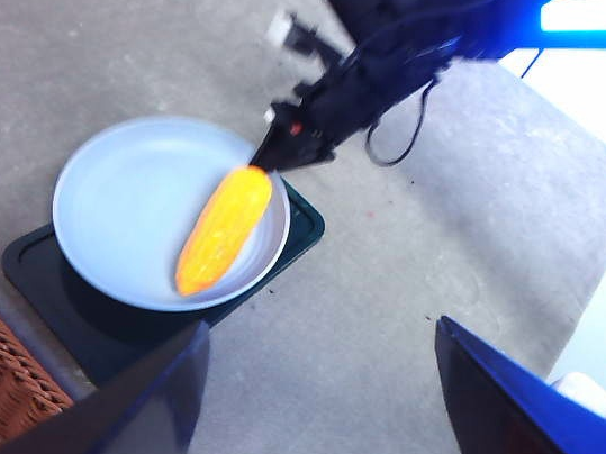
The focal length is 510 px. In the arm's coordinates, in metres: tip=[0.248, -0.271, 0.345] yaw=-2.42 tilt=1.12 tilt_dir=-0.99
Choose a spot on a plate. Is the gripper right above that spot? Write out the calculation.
Plate: at (115, 199)
Where the gripper would land: below the image
Gap right in the image ≈ -0.131 m
Gap up in the image ≈ 0.281 m
Image right, in the arm's axes = (cos(yaw), sin(yaw)) = (cos(-2.42), sin(-2.42)) = (-0.751, -0.661)
Image up, in the arm's axes = (-sin(yaw), cos(yaw)) = (0.661, -0.751)
Move = gap right × image right + gap up × image up = -0.131 × (-0.751, -0.661) + 0.281 × (0.661, -0.751) = (0.284, -0.124) m
New position = tip + move = (0.248, -0.271) + (0.284, -0.124) = (0.532, -0.395) m
Distance to move = √(0.284² + (-0.124)²) = 0.310 m
Lined up (within 0.02 m)? 0.310 ≥ 0.02, so no
